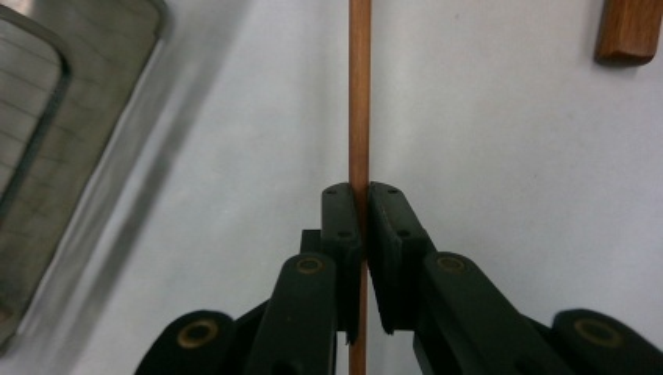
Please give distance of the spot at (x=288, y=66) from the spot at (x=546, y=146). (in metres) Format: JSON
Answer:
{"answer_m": 0.101}
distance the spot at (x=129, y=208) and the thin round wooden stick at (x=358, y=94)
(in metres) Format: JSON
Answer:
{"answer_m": 0.097}
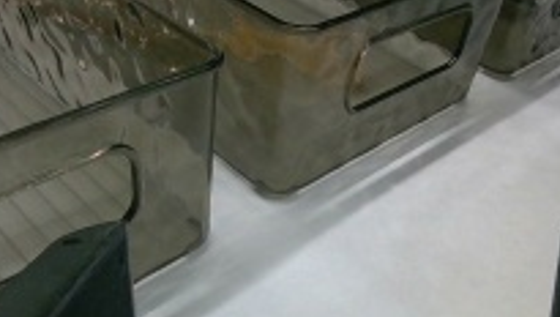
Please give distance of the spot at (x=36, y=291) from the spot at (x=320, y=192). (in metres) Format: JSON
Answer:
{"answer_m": 0.188}
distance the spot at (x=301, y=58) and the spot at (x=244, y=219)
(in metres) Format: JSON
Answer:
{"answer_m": 0.069}
